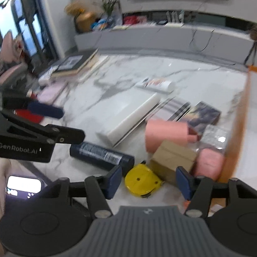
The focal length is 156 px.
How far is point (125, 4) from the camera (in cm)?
153.0
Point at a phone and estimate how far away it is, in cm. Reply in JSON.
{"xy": [24, 186], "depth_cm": 15.3}
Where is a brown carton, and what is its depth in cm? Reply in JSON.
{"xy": [172, 158], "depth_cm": 21.5}
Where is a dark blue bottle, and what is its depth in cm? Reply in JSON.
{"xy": [101, 153], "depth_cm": 26.4}
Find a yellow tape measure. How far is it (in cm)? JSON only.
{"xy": [142, 182], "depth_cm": 23.5}
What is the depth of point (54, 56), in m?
2.13
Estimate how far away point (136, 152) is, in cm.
29.8
